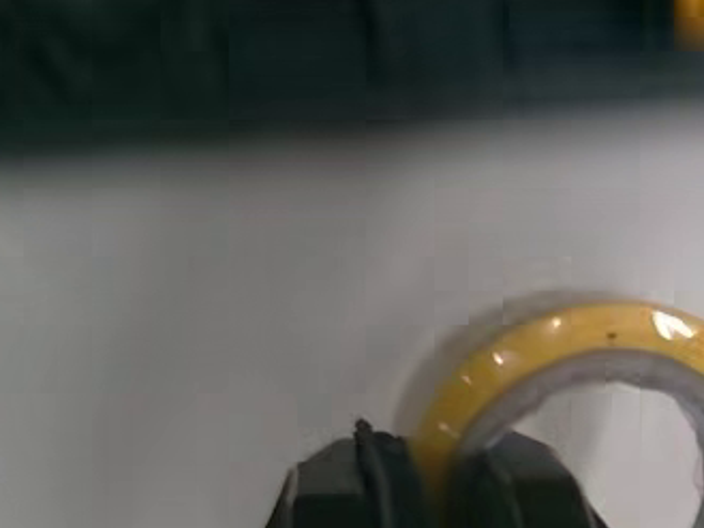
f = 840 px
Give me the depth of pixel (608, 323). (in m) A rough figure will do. 0.09
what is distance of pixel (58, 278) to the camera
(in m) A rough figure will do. 0.14
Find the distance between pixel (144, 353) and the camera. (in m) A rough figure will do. 0.14
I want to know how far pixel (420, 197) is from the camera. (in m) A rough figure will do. 0.14
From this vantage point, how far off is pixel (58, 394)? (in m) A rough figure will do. 0.14
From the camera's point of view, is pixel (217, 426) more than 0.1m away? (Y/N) Y.
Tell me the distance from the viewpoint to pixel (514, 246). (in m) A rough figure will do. 0.14
